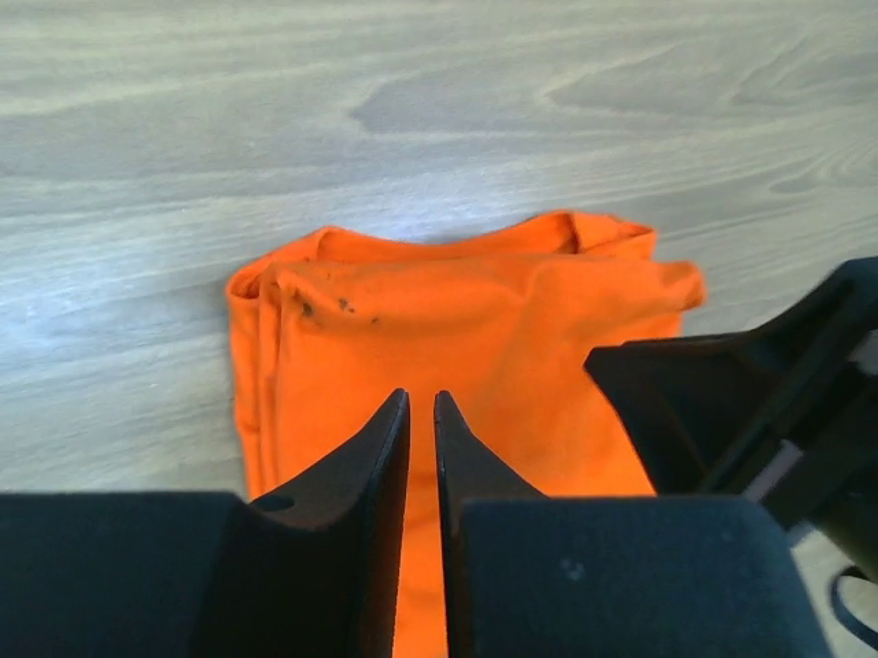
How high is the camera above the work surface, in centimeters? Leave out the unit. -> 24.8
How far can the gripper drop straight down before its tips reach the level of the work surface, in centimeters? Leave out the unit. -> 10.9
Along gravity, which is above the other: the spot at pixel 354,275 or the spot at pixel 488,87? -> spot at pixel 354,275
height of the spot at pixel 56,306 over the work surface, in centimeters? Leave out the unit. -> 0.0
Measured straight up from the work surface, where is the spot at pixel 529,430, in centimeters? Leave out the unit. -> 1.8
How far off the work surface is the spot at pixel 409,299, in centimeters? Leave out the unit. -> 4.1
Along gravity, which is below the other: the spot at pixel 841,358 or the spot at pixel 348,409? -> spot at pixel 348,409
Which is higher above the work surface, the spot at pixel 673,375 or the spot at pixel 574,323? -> spot at pixel 673,375
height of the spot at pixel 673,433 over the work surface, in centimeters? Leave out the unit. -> 10.0
